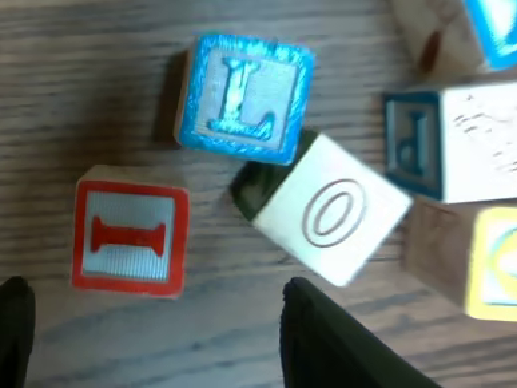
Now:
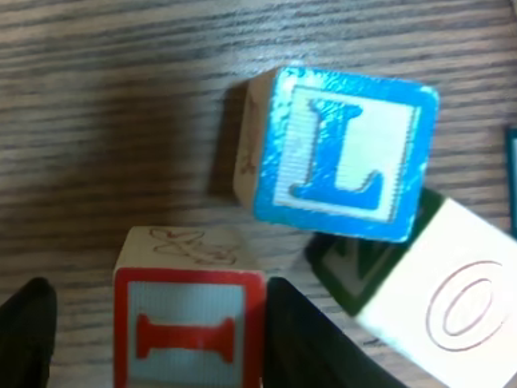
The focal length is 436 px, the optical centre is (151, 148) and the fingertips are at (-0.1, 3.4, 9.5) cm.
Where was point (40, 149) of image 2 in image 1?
[18, 98]
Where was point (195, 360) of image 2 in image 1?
[135, 254]
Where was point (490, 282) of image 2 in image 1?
[349, 195]
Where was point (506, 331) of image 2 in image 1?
[359, 230]
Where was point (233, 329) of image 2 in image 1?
[164, 231]
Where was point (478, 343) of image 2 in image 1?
[340, 240]
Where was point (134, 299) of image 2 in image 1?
[91, 205]
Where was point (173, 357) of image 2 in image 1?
[118, 251]
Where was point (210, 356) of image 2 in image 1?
[146, 251]
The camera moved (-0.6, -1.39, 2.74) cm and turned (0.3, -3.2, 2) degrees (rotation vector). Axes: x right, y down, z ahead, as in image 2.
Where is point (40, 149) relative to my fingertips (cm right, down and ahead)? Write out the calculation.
In image 1: (18, 98)
Lens distortion: small
With the camera's turn undone = (18, 98) rotated by (-0.3, 3.2, -2) degrees = (43, 105)
Parallax in y = 105 − 149 = -44 px
Pixels from centre = 105 − 148 = -43 px
Depth = (focal length × move down − pixels from centre × move ahead) ÷ parallax = (436 × (-1.39) − (-43) × 2.74) ÷ (-44) = (-606.04 − (-117.82)) ÷ (-44) = -488.22 ÷ (-44) = 11.1 cm
Right of the camera = (x − centre x) × depth ÷ focal length = (40 − 151) × 11.1 ÷ 436 = -2.8 cm
Down from the camera = (y − centre y) × depth ÷ focal length = (149 − 148) × 11.1 ÷ 436 = 0.0 cm
From the fingertips = (right, down, depth) − fingertips = (-2.8, 0.0, 11.1) − (-0.1, 3.4, 9.5) = (-2.7, -3.4, 1.6) cm
Between the fingers? no
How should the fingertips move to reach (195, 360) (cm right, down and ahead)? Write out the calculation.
In image 1: (135, 254)
Lens distortion: small
With the camera's turn undone = (135, 254) rotated by (-0.3, 3.2, -2) degrees = (163, 256)
Parallax in y = 256 − 360 = -104 px
Pixels from centre = 256 − 148 = 108 px
Depth = (focal length × move down − pixels from centre × move ahead) ÷ parallax = (436 × (-1.39) − 108 × 2.74) ÷ (-104) = (-606.04 − 295.92) ÷ (-104) = -901.96 ÷ (-104) = 8.7 cm
Right of the camera = (x − centre x) × depth ÷ focal length = (195 − 151) × 8.7 ÷ 436 = 0.9 cm
Down from the camera = (y − centre y) × depth ÷ focal length = (360 − 148) × 8.7 ÷ 436 = 4.2 cm
From the fingertips = (right, down, depth) − fingertips = (0.9, 4.2, 8.7) − (-0.1, 3.4, 9.5) = (1.0, 0.8, -0.8) cm
Between the fingers? yes
